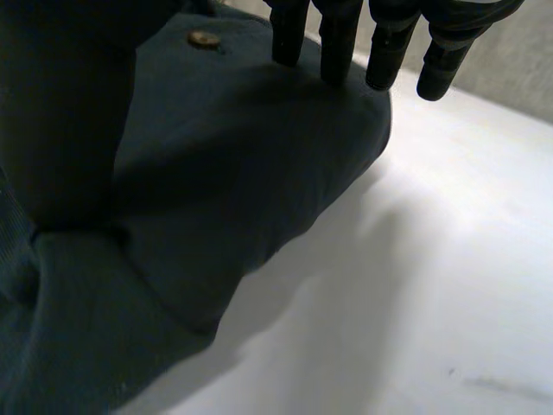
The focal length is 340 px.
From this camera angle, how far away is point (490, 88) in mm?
531

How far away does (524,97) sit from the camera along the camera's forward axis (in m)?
0.505

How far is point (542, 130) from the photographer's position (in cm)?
45.2

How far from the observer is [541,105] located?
0.494 m

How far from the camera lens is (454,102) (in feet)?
1.579

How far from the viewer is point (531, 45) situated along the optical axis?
1.577ft

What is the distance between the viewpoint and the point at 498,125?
0.429 metres

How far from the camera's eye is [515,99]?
513 mm

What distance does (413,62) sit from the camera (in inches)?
23.55
